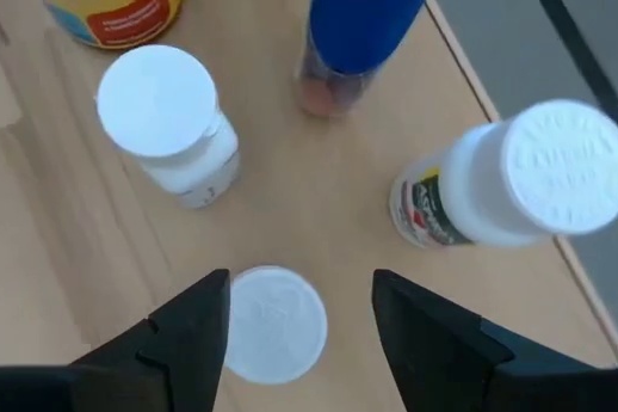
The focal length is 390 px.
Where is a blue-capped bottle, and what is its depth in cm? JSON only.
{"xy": [358, 28], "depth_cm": 14.1}
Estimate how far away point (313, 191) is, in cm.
21.5
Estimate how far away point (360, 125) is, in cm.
21.9
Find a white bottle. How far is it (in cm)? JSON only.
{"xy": [530, 179], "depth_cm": 12.5}
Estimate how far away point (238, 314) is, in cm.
13.1
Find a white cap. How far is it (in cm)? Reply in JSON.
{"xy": [156, 93], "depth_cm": 13.1}
